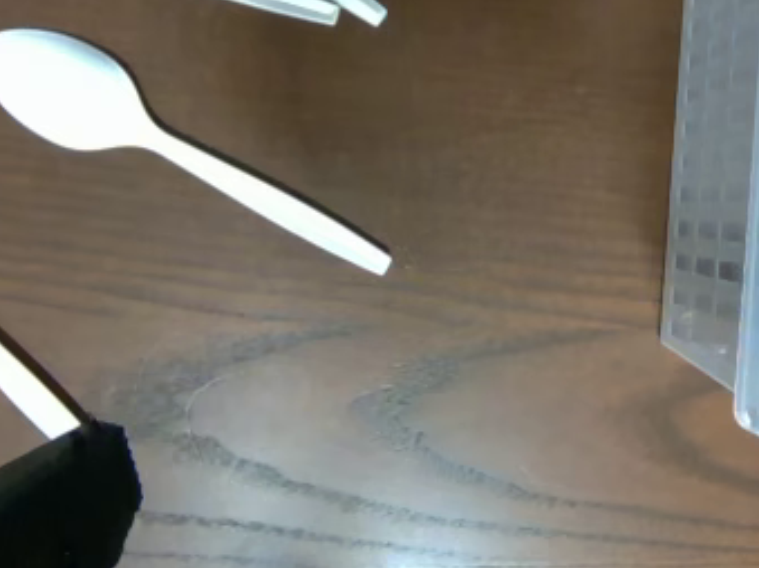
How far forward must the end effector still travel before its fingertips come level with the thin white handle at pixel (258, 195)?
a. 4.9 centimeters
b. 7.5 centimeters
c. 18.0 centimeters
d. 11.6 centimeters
c
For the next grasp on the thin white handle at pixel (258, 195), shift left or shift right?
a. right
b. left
b
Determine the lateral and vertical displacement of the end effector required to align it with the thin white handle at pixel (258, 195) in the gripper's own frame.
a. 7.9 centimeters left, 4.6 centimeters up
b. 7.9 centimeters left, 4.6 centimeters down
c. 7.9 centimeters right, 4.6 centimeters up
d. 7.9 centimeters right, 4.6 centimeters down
b
